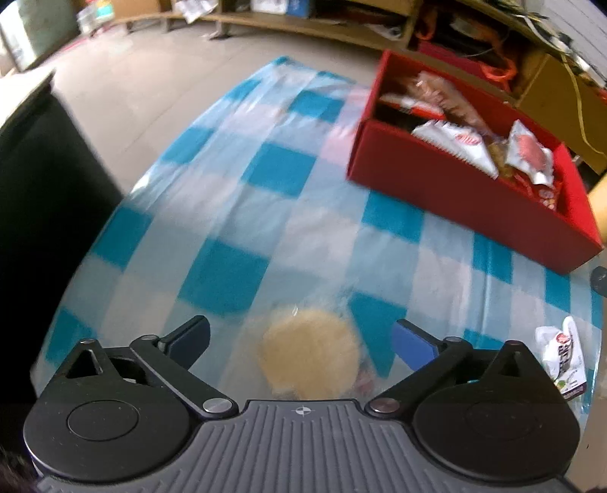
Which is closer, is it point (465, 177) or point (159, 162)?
point (465, 177)

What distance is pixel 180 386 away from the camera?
2.61 inches

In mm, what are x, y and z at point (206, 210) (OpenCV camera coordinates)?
(-82, -39, 231)

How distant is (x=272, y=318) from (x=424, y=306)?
0.118 meters

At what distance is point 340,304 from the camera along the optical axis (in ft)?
0.672

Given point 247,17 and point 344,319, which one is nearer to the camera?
point 344,319

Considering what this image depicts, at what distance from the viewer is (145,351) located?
0.268 ft

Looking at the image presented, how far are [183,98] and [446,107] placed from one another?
76.3 centimetres

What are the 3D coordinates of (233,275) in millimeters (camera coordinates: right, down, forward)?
(-53, 14, 211)

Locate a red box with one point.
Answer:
(455, 197)

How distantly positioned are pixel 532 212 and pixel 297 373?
0.236 m

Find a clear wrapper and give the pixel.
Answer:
(309, 358)

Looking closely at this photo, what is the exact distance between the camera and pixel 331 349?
189 mm

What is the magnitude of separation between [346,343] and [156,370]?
0.142m

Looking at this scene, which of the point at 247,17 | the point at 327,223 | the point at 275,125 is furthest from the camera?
the point at 247,17

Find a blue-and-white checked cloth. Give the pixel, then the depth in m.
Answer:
(228, 235), 0.223 m

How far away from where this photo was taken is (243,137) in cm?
26.6

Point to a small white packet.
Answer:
(562, 353)

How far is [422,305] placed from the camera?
208 mm

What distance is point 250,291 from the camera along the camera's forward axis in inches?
8.13

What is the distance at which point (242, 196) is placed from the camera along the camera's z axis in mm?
237
